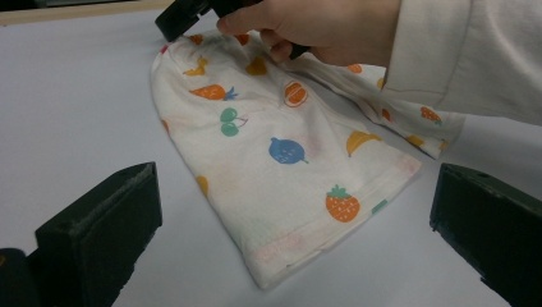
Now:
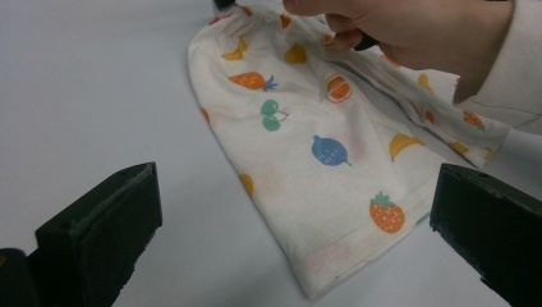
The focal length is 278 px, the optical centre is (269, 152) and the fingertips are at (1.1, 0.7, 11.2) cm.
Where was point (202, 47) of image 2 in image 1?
[163, 66]
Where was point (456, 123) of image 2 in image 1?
[413, 119]
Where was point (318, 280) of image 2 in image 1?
[269, 270]
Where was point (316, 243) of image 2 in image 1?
[269, 235]
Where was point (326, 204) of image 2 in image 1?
[281, 199]
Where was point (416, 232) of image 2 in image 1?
[372, 220]
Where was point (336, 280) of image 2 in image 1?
[289, 269]
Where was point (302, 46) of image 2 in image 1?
[261, 59]
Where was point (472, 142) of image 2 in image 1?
[427, 135]
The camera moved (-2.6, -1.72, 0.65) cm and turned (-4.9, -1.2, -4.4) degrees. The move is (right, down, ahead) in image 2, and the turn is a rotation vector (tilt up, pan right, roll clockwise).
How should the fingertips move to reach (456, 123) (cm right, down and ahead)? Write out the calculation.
Match in image 1: (413, 119)
Lens distortion: small
Corrected for the turn = (413, 119) rotated by (4.9, 1.2, 4.4) degrees = (425, 106)
Disparity in x = 425 - 456 = -31 px
Pixels from centre = 425 - 269 = 156 px
Depth = (focal length · move right - pixels from centre · move ahead) / disparity = (278 · (-2.6) - 156 · 0.65) / (-31) = (-722.8 - 101.4) / (-31) = -824.2 / (-31) = 26.6 cm
Right of the camera ≈ 18.1 cm
Down from the camera ≈ -2.9 cm
Offset = (right, down, depth) - fingertips = (18.1, -2.9, 26.6) - (1.1, 0.7, 11.2) = (17.0, -3.6, 15.4) cm
Would the fingertips close on that exact spot? no
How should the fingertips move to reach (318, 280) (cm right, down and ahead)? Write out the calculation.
Match in image 1: (269, 270)
Lens distortion: small
Corrected for the turn = (269, 270) rotated by (4.9, 1.2, 4.4) degrees = (267, 243)
Disparity in x = 267 - 318 = -51 px
Pixels from centre = 267 - 269 = -2 px
Depth = (focal length · move right - pixels from centre · move ahead) / disparity = (278 · (-2.6) - (-2) · 0.65) / (-51) = (-722.8 - (-1.3)) / (-51) = -721.5 / (-51) = 14.1 cm
Right of the camera = (x - centre x) · depth / focal length = (318 - 269) · 14.1 / 278 = 2.5 cm
Down from the camera = (y - centre y) · depth / focal length = (280 - 152) · 14.1 / 278 = 6.5 cm
Offset = (right, down, depth) - fingertips = (2.5, 6.5, 14.1) - (1.1, 0.7, 11.2) = (1.4, 5.8, 2.9) cm
Would the fingertips close on that exact spot? no
